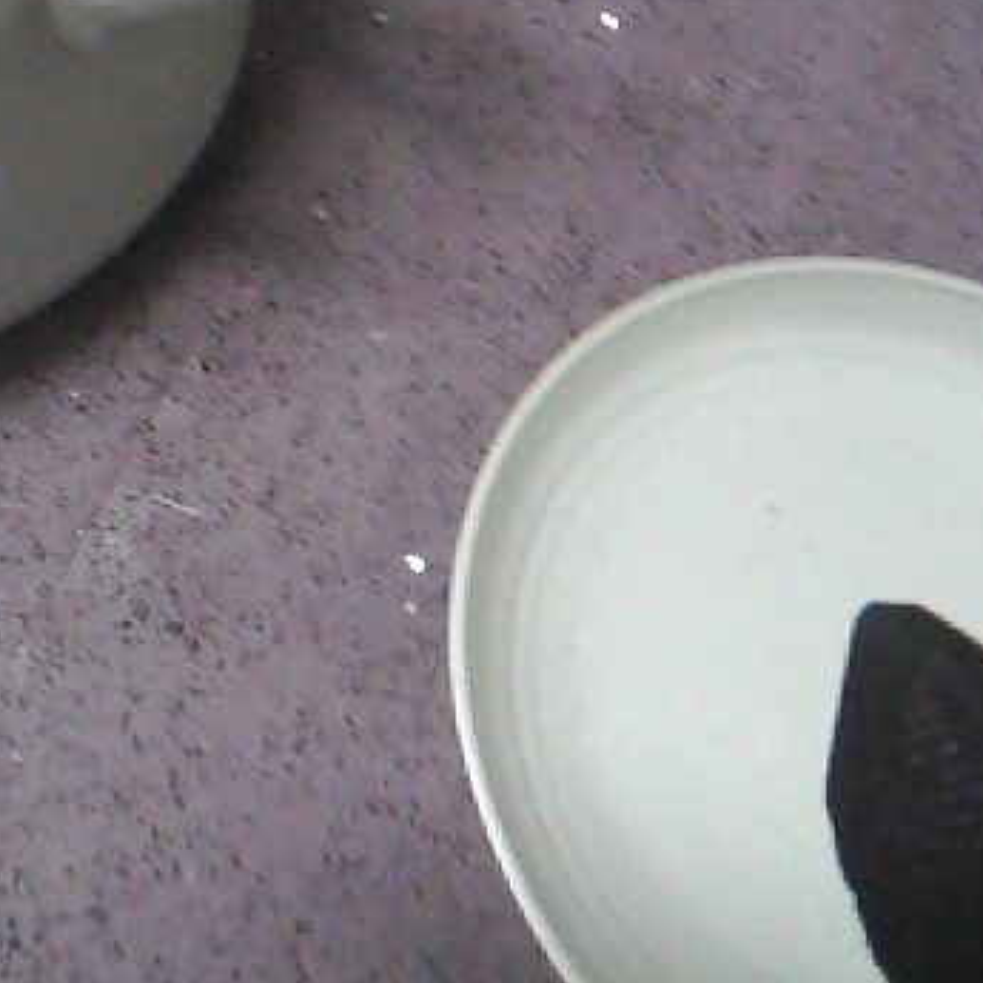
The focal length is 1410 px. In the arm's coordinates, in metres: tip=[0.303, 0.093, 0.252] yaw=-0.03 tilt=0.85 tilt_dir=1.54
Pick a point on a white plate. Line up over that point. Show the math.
White plate: at (790, 443)
Going straight down, the gripper lands at: (349, 932)
Offset right in the picture ~ 0.104 m
Offset up in the picture ~ 0.111 m
Picture right, in the arm's axes = (cos(yaw), sin(yaw)) = (cos(-0.03), sin(-0.03)) = (1.000, -0.030)
Picture up, in the arm's axes = (-sin(yaw), cos(yaw)) = (0.030, 1.000)
Move = offset right * picture right + offset up * picture up = 0.104 * (1.000, -0.030) + 0.111 * (0.030, 1.000) = (0.107, 0.108) m
New position = tip + move = (0.303, 0.093) + (0.107, 0.108) = (0.410, 0.201) m
Length of the move = sqrt(0.107**2 + 0.108**2) = 0.152 m
Lined up before moving (within 0.02 m)? 0.152 >= 0.02, so no
